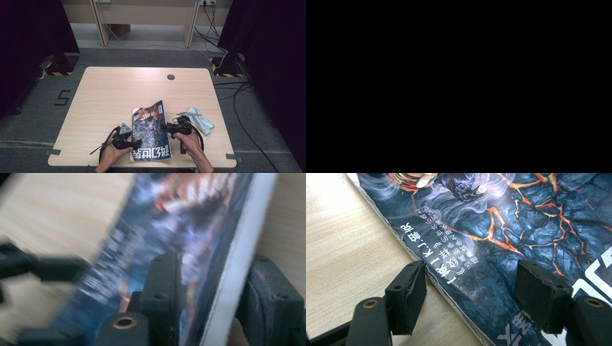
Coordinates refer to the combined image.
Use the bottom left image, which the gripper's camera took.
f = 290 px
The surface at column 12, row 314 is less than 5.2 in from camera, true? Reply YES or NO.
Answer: NO
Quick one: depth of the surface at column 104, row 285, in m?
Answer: Looks like 0.213 m.
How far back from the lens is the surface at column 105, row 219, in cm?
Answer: The depth is 27.6 cm.
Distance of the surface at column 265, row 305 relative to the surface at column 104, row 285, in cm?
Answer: 15.5 cm or so.
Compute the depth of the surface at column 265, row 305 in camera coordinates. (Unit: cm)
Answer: That's 7.1 cm.
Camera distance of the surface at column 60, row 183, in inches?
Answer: Depth: 14.8 in.
